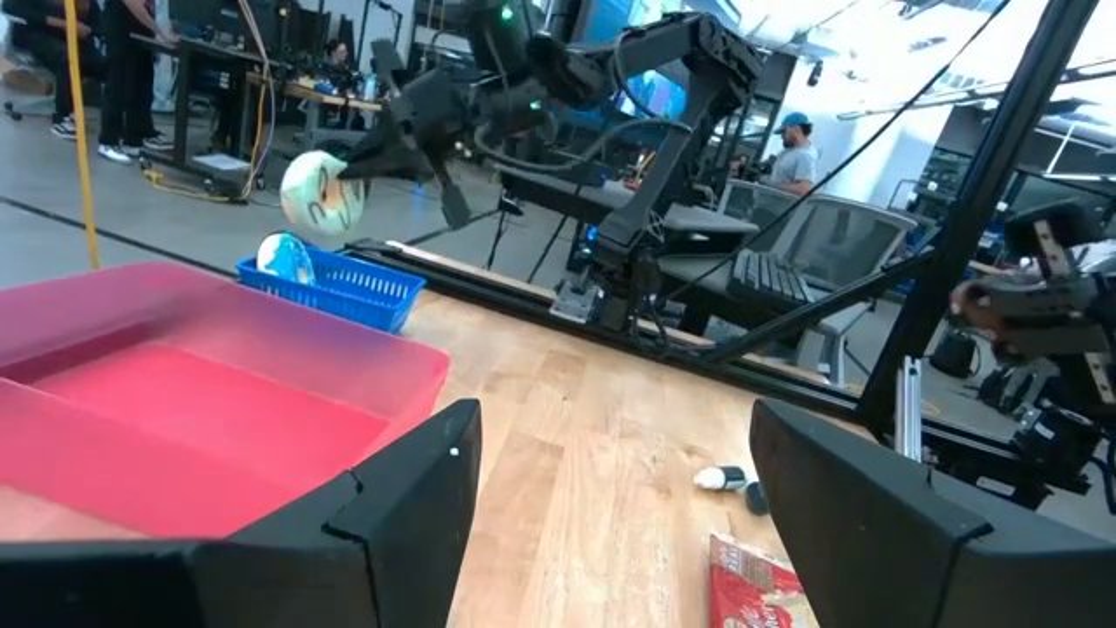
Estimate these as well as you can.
Depth reading at the donut at <318, 192>, in centimeters? Answer in a sentence.
The donut at <318, 192> sits about 50.3cm away.
How wide do my fingers need to spread to hold the donut at <318, 192>, in centimeters? Answer in a sentence.
I'd estimate 7.2cm.
